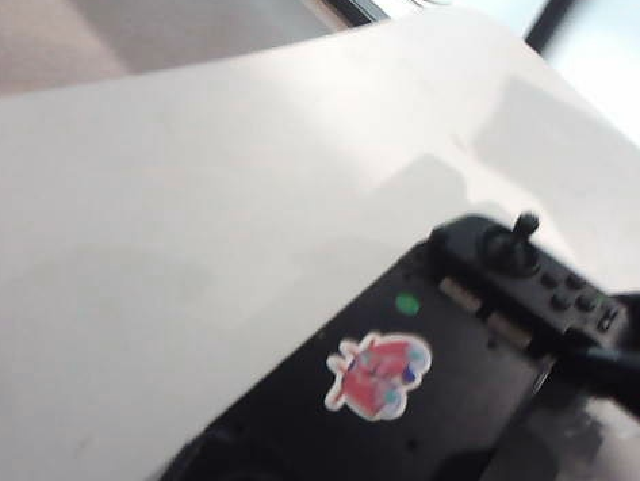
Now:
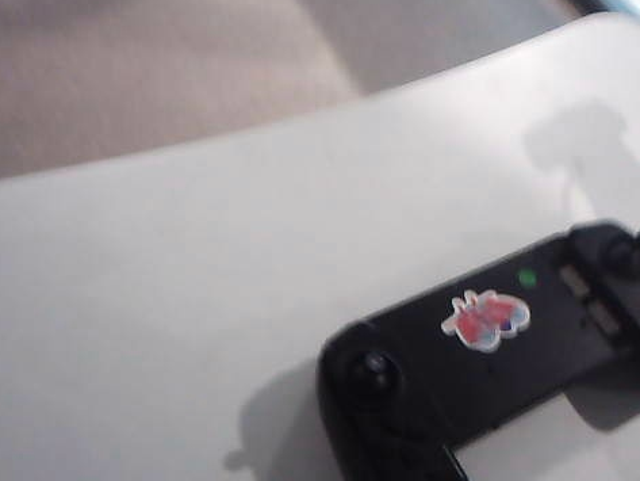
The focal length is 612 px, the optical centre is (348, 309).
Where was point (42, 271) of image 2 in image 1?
out of view
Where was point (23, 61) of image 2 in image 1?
out of view
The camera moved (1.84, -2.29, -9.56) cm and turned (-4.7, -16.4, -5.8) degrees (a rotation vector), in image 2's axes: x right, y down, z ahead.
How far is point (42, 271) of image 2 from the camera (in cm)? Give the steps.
In image 1: out of view, so can't triangulate
Estimated depth ≈ 34.1 cm
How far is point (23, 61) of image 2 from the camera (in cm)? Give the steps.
In image 1: out of view, so can't triangulate
Estimated depth ≈ 136.0 cm
